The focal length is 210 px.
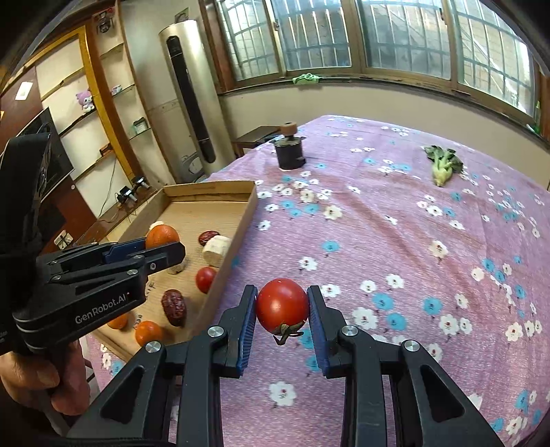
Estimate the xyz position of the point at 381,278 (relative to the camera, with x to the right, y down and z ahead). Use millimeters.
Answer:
(110, 46, 212)

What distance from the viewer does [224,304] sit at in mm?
225

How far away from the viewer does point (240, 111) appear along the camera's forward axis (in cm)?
174.6

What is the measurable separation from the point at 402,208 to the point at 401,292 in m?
0.142

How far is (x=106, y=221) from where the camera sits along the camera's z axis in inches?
55.09

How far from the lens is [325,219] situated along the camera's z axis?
0.295 meters

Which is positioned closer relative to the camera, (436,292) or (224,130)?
(436,292)

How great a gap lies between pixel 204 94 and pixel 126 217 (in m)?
1.254

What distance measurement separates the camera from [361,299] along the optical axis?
20.0cm

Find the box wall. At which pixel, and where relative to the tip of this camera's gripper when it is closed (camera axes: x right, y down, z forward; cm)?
(237, 237), offset (-5.6, -3.6, 13.2)

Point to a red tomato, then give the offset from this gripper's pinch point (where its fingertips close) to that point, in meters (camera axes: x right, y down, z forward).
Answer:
[282, 305], offset (0.000, -0.003, -0.029)

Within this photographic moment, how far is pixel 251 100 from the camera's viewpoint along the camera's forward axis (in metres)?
1.577

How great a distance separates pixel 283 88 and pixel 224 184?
143.7 cm

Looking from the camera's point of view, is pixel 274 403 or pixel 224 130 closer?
pixel 274 403

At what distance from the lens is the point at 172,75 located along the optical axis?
128.5 cm

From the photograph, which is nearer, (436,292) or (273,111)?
(436,292)

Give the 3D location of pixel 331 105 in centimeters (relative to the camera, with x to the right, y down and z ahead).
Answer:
(34.6, -88.8, 120.5)

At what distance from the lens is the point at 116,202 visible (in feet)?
5.257

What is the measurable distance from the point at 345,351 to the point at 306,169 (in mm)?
376

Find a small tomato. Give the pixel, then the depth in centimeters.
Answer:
(205, 279), 22.1 centimeters
